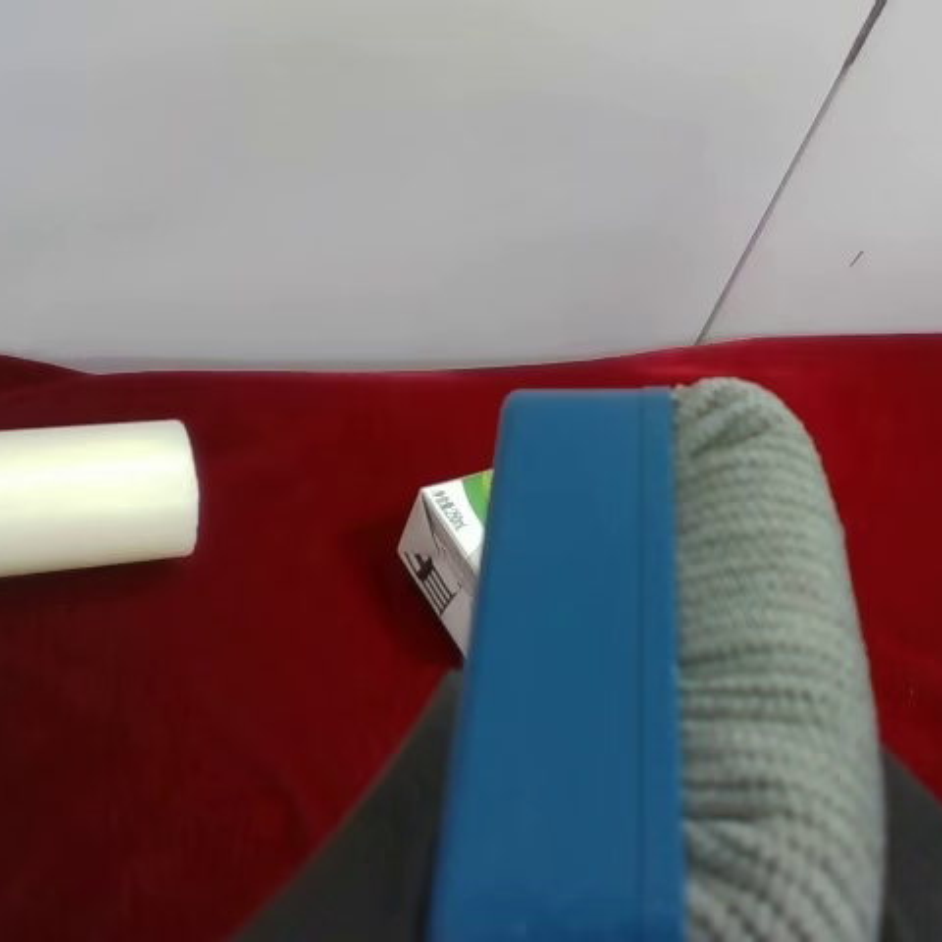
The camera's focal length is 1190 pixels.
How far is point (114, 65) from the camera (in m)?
0.423
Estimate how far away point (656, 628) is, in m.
0.087
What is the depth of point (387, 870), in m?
0.082
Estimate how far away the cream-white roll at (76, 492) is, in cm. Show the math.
Actual span ≈ 4.9 cm
Opposite edges: (72, 426), (82, 568)
Span in the image = sqrt((82 - 72)^2 + (568 - 426)^2) = 142 px
Depth = focal length * actual span / span in the image = 1190 * 4.9 / 142 = 41.1 cm
